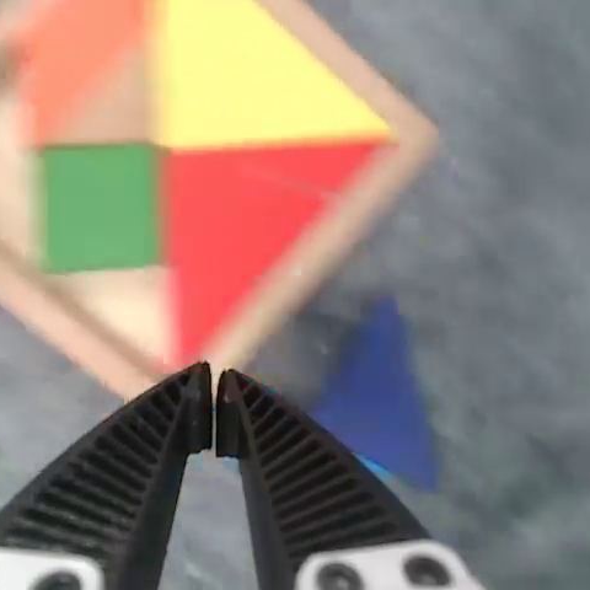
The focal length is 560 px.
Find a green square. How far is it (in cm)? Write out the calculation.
Position in the image: (98, 189)
Opposite edges: (97, 145), (101, 269)
Size in the image = sqrt((101 - 97)^2 + (269 - 145)^2) = 124 px
Physical size ≈ 3.7 cm
Depth = focal length * physical size / size in the image = 560 * 3.7 / 124 = 16.7 cm
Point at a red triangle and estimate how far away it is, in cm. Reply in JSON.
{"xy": [237, 205], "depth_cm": 16.4}
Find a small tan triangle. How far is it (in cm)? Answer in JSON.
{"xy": [112, 116], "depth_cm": 16.3}
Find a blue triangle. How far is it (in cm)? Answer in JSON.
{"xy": [369, 406], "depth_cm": 17.1}
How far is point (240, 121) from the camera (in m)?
0.16
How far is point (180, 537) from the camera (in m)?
0.18
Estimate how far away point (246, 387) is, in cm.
11.9
